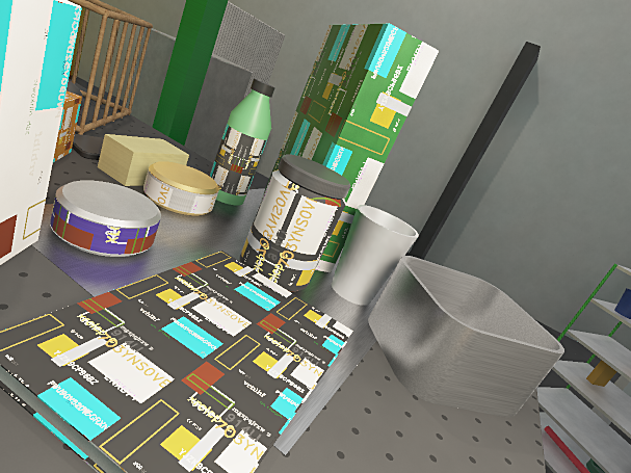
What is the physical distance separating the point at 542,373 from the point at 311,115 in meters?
0.380

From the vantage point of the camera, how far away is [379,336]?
1.302 ft

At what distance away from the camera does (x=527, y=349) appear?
0.337 meters

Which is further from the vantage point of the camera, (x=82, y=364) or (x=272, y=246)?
(x=272, y=246)

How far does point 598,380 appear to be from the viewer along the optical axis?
1.455 m

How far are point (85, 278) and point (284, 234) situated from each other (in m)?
0.165

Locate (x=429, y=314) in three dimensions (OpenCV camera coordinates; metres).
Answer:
(0.094, 0.064, 0.339)

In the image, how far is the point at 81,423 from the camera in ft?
0.620

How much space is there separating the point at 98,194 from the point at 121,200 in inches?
0.73

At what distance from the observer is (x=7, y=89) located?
22.2 cm

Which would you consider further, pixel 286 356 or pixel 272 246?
pixel 272 246

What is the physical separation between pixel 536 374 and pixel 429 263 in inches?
5.47

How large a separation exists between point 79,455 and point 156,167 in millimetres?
349

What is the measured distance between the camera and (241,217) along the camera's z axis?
1.784ft

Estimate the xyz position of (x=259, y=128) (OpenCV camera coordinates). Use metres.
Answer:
(-0.073, -0.141, 0.536)

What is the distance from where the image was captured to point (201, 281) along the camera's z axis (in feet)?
1.113

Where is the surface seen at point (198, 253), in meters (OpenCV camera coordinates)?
(-0.118, 0.017, 0.409)

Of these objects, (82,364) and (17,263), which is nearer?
(82,364)

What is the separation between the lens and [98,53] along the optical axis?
0.542 m

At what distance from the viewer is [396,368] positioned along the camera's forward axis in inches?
14.11

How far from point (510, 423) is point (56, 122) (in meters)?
0.439

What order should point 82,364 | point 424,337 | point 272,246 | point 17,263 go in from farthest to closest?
point 272,246 > point 424,337 > point 17,263 > point 82,364

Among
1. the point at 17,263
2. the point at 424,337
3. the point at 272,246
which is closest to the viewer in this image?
the point at 17,263
